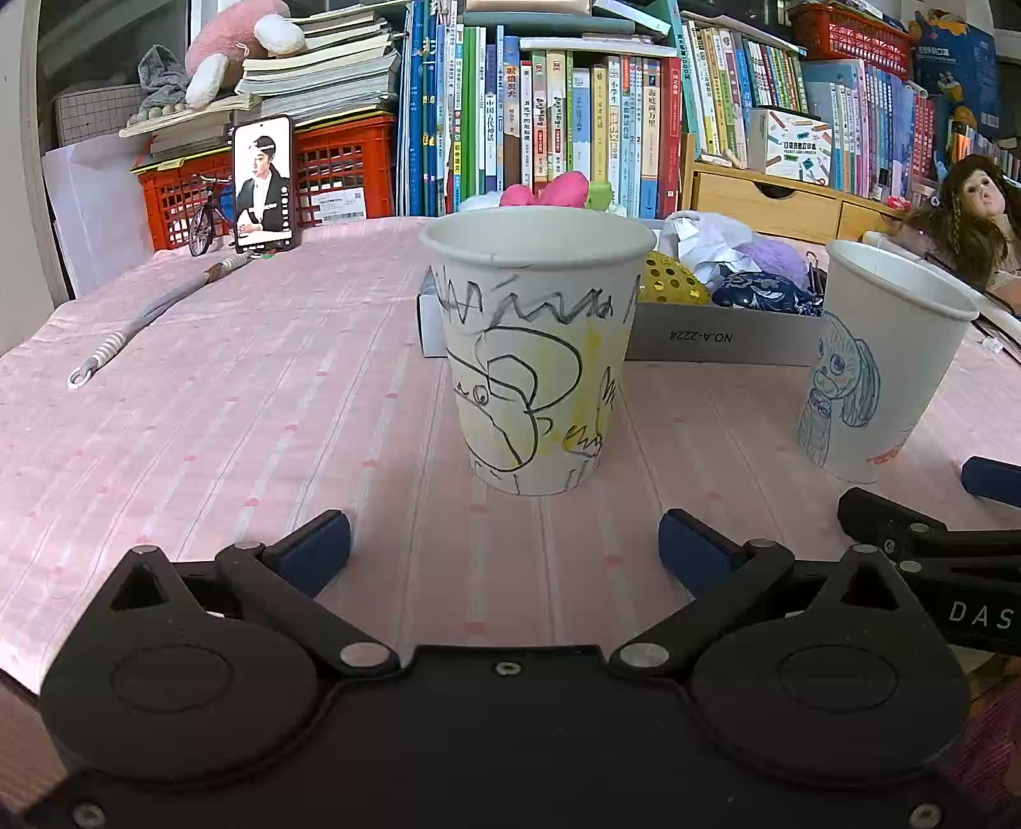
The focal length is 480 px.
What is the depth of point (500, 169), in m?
0.553
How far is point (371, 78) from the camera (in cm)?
43.5
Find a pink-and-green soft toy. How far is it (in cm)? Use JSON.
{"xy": [242, 38], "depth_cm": 39.1}
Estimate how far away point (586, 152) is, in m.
0.561
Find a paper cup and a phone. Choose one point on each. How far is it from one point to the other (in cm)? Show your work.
Paper cup: pixel (536, 289), depth ≈ 11.9 cm
Phone: pixel (263, 145), depth ≈ 43.0 cm
Gap in the image plane ≈ 38.6 cm
Depth gap = 43.0 − 11.9 = 31.1 cm
Total distance = √(gap in the image plane² + depth gap²) = √(38.6² + 31.1²) = 49.6 cm
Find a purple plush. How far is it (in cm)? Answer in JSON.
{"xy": [771, 254], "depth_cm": 29.6}
